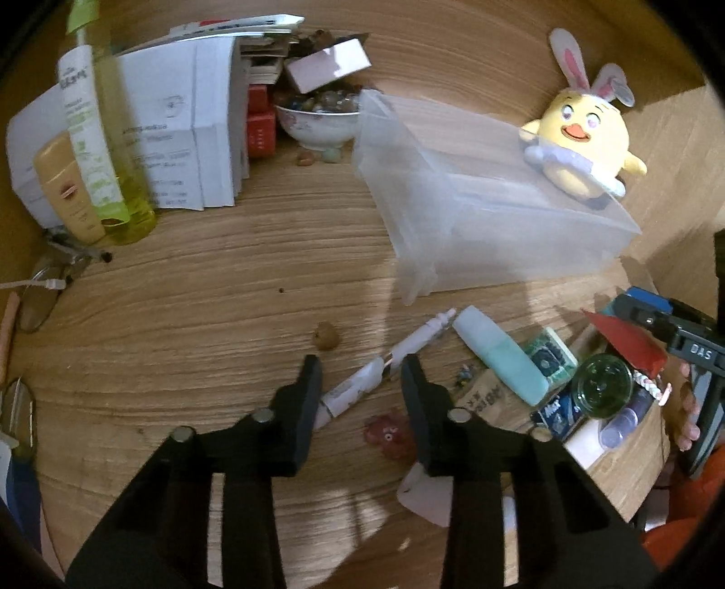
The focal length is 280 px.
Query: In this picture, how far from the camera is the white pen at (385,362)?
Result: Looks like 12.9 centimetres.
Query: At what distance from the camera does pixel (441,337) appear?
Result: It's roughly 15.5 centimetres from the lens.
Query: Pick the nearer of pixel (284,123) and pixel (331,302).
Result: It looks like pixel (331,302) is nearer.
